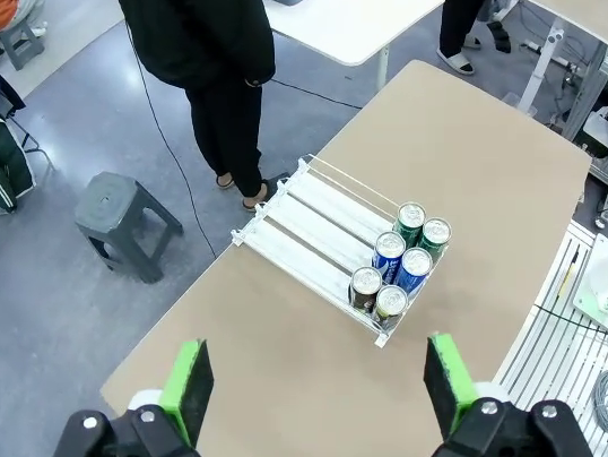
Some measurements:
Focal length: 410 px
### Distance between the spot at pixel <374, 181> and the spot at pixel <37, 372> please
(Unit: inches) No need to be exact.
71 inches

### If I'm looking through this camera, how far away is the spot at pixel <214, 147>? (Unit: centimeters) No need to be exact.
169 centimeters

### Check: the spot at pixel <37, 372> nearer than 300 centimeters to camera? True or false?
true

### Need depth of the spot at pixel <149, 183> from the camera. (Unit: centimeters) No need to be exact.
207 centimeters

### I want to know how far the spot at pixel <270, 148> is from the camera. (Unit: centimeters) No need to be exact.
216 centimeters

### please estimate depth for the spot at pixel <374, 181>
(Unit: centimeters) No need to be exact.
91 centimeters

